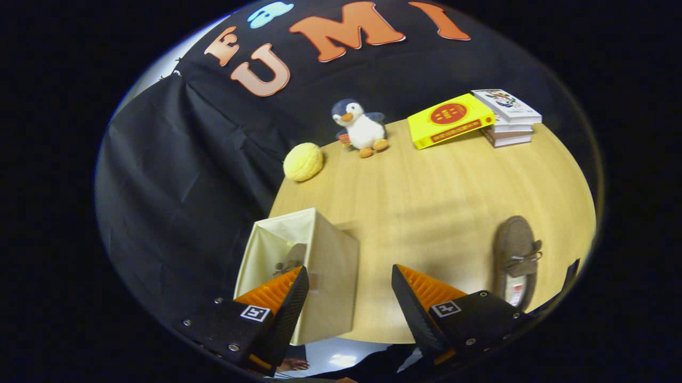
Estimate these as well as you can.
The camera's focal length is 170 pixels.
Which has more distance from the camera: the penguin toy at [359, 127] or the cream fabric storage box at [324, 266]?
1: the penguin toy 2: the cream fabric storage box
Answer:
1
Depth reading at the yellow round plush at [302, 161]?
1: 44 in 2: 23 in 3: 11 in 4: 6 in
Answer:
2
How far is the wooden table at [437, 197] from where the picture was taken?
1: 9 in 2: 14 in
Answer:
2
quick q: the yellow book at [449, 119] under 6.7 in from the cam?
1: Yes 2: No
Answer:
2
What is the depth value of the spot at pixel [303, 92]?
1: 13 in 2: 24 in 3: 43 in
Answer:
2
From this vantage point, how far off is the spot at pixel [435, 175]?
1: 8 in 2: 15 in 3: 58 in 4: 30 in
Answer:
2
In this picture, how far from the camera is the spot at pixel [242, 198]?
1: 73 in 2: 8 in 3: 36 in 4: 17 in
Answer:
3
